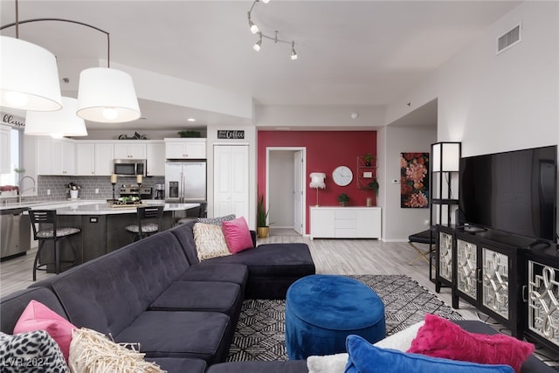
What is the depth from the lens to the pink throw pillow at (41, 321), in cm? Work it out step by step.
Edges: (20, 315), (71, 341)
Physical size parallel to the image plane ≈ 18.6 cm
Apparent size = √((71 − 20)² + (341 − 315)²) = 57 px
Focal length ≈ 270 px
Depth = focal length × physical size / apparent size = 270 × 18.6 / 57 = 88.1 cm
